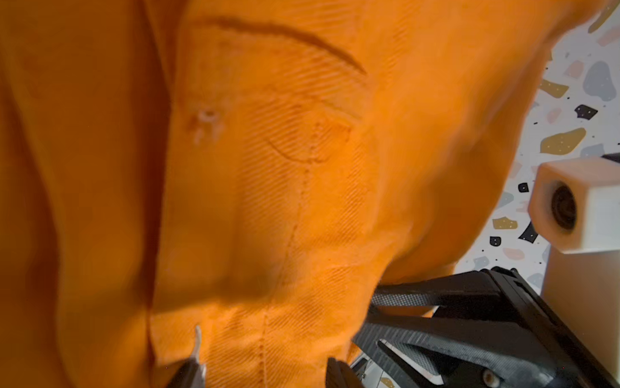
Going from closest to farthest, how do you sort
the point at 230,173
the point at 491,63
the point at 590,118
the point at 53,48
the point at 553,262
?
the point at 53,48, the point at 230,173, the point at 491,63, the point at 553,262, the point at 590,118

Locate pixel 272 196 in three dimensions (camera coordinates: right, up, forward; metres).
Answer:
(-0.012, -0.001, 0.083)

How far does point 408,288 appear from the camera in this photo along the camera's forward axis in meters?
0.174

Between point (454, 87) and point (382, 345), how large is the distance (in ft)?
0.384

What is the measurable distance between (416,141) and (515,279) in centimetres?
13.0

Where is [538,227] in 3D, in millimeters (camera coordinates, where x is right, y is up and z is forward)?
(108, -16, 157)

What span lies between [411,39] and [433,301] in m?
0.132

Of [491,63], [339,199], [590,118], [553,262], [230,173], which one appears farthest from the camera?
[590,118]

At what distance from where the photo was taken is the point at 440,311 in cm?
17.3

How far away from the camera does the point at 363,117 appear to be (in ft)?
0.280

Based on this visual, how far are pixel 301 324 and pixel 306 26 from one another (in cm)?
9.3

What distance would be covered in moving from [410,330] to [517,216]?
0.626 metres

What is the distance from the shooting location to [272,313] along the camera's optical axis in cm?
10.1

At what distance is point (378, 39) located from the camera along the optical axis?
79mm

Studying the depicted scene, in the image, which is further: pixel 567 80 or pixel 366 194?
pixel 567 80

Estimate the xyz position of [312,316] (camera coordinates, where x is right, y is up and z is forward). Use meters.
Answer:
(0.000, -0.045, 0.111)

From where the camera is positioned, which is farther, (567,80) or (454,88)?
(567,80)

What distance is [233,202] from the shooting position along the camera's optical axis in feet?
0.266

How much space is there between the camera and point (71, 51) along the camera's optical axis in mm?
50

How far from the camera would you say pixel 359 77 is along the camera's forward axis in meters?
0.077

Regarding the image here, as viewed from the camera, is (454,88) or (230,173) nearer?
(230,173)

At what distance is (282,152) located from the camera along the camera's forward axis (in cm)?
7.7

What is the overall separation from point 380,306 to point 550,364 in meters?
0.071
